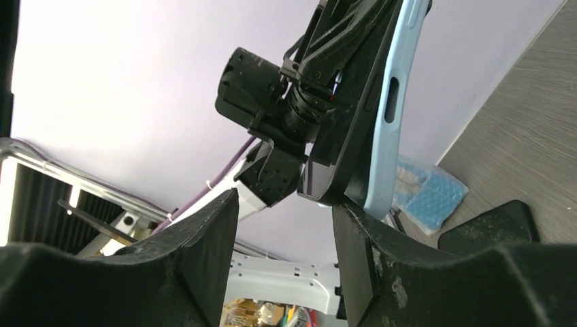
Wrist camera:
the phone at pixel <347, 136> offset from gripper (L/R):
0.028 metres right.
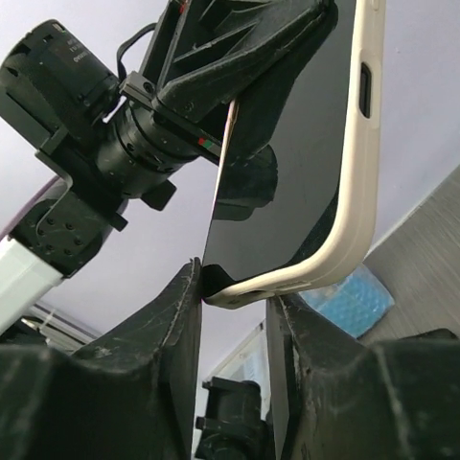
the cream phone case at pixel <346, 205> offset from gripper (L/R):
0.027 metres right.
